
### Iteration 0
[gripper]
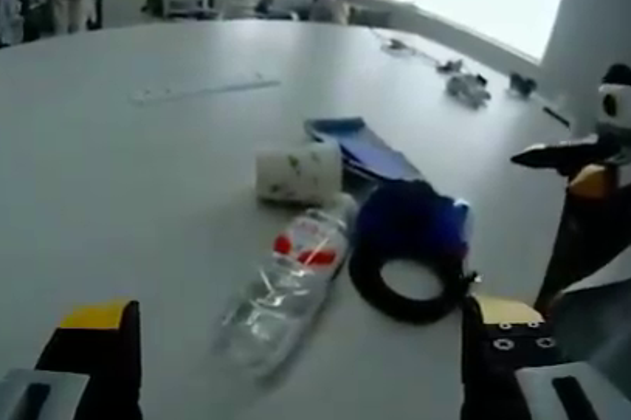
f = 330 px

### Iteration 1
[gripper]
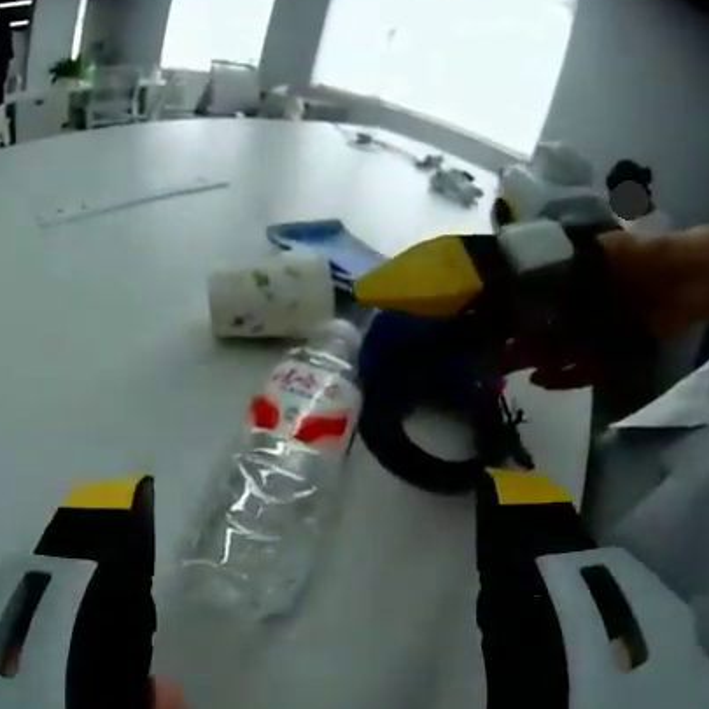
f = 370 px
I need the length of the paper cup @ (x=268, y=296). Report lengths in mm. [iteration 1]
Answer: About 83 mm
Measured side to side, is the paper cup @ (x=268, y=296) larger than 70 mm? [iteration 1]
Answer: No
